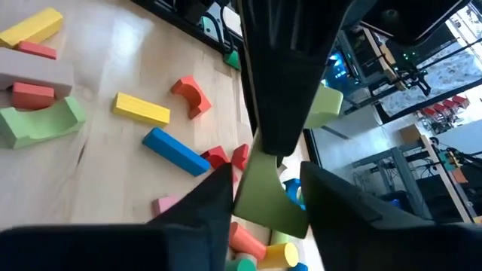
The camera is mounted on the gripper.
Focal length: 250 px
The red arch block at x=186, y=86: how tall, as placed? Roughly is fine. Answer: 28 millimeters
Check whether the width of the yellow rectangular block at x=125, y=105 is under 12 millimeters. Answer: no
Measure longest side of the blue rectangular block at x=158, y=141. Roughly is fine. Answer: 91 millimeters
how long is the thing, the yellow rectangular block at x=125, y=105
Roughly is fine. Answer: 72 millimeters
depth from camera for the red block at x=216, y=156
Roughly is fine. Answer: 363 millimeters
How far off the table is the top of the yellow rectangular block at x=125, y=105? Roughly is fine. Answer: 16 millimeters
